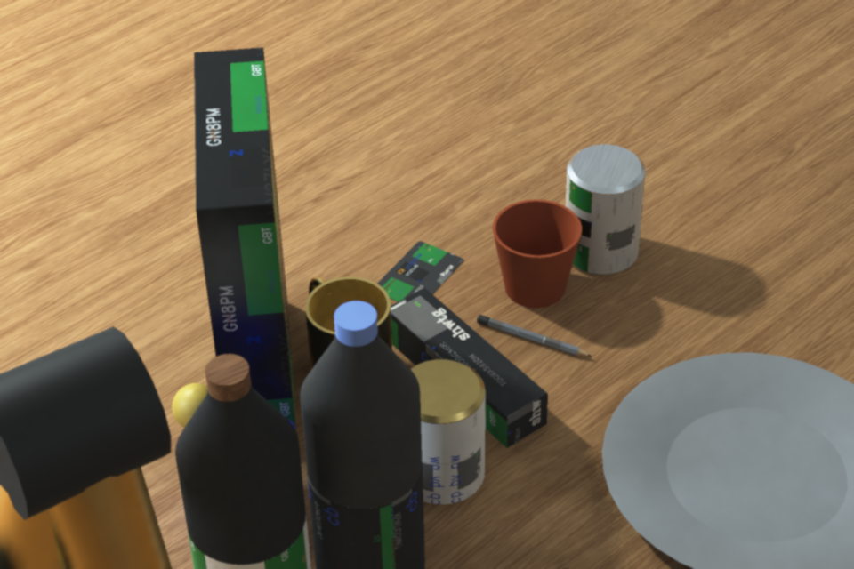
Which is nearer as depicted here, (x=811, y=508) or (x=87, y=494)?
(x=87, y=494)

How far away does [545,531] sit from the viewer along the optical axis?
4.959ft

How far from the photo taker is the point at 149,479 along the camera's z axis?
1.562 metres

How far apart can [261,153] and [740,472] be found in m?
0.501

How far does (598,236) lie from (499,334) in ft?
0.443

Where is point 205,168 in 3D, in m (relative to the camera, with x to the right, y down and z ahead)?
(-0.174, -0.091, 1.404)

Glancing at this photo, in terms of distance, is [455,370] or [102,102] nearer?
[455,370]

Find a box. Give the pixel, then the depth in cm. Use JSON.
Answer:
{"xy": [457, 340], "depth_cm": 162.4}

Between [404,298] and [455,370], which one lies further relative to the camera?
[404,298]

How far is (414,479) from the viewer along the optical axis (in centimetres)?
134.2

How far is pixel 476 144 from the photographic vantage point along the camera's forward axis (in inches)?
74.93

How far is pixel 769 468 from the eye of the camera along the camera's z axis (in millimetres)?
1554

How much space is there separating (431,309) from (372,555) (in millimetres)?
344

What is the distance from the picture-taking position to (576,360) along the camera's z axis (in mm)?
1661

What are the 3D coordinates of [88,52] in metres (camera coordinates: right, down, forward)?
(-0.386, -0.264, 2.040)

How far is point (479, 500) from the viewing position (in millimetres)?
1538

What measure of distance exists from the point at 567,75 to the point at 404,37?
0.648 feet

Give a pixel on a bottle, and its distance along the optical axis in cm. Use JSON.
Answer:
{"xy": [241, 477], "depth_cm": 123.9}

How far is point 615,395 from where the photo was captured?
1628 millimetres
